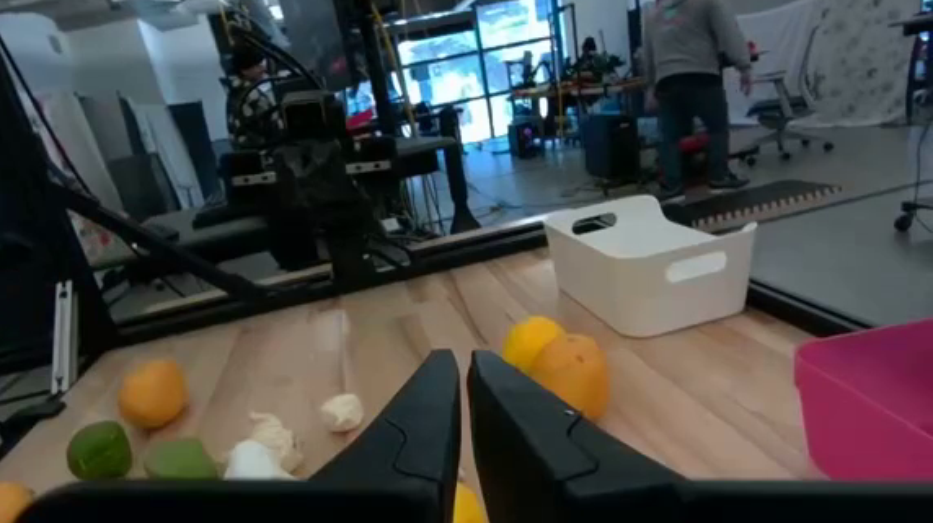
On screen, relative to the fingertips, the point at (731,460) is lower.
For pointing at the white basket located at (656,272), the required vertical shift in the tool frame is down.
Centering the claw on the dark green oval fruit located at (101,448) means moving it 25.6 centimetres to the left and 21.0 centimetres down.
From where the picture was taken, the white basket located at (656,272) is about 44.9 centimetres away.
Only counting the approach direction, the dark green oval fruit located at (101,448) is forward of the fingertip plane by 24.1 centimetres.
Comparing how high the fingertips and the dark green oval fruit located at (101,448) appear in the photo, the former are higher.
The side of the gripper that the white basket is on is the right.
